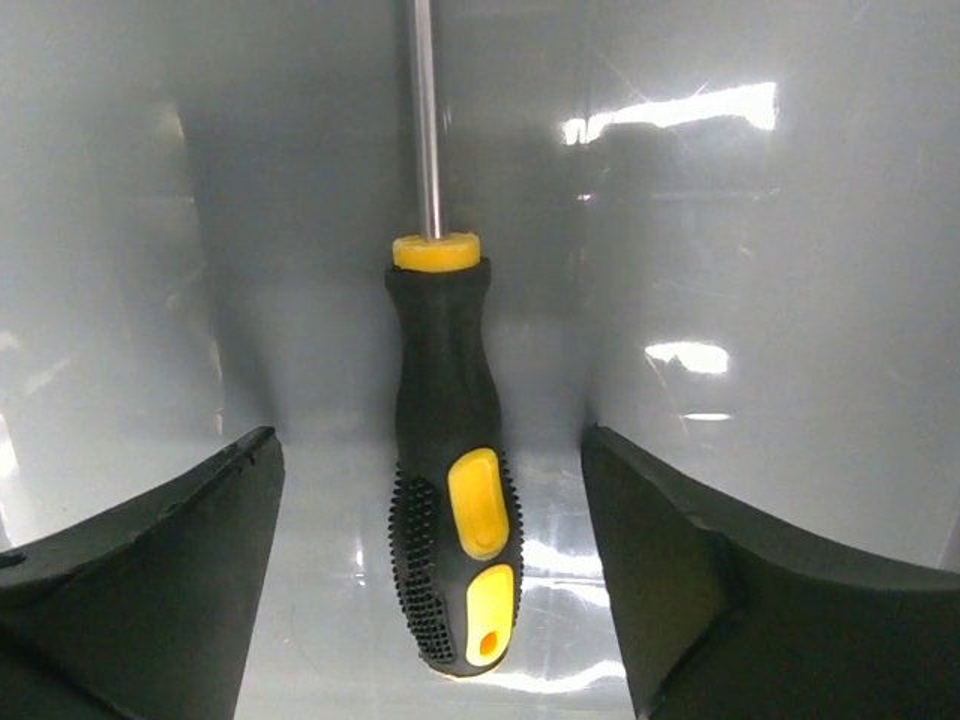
> How much approach distance remains between the fingertips and the thin shaft at pixel (423,33)?
1. 15 millimetres
2. 74 millimetres
3. 43 millimetres
4. 25 millimetres
3
> What distance is the black-and-yellow handle at pixel (455,503) from the camera at?
1. 136 millimetres
2. 282 millimetres
3. 584 millimetres
4. 1212 millimetres
1
> The black-and-yellow handle at pixel (455,503), left or right of the fingertips, and how much, in mm?
4 millimetres to the right.
> hand lined up w/ the thin shaft at pixel (423,33) to within 50 millimetres?
1. No
2. Yes
1
